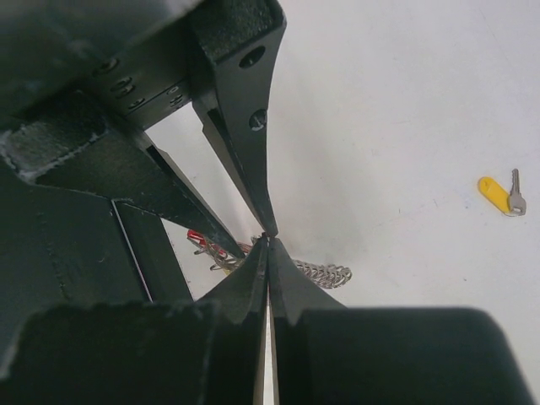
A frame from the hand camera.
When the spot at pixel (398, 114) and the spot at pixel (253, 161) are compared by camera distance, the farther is the spot at pixel (398, 114).
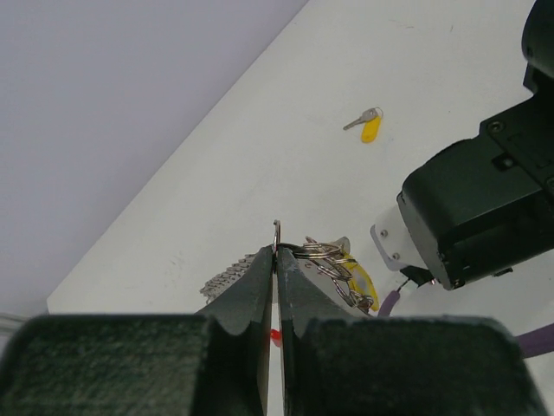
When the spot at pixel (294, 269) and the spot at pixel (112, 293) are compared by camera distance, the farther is the spot at pixel (112, 293).
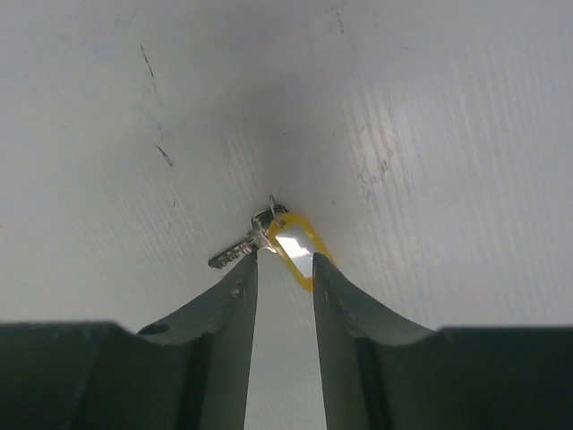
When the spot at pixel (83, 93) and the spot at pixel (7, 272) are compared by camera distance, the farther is the spot at pixel (7, 272).
